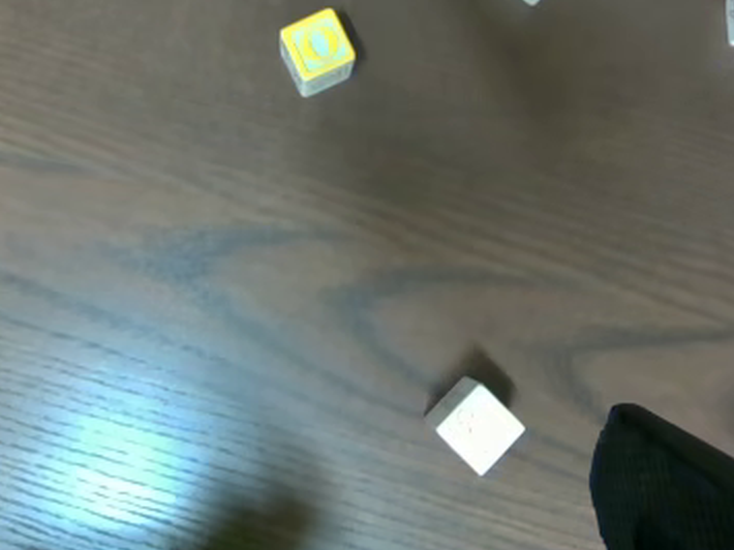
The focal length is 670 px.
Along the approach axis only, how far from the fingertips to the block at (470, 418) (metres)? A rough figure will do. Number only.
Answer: 0.16
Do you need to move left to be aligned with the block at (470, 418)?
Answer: No
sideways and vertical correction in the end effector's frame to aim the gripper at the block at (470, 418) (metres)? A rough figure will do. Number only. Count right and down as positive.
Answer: 0.09, 0.16
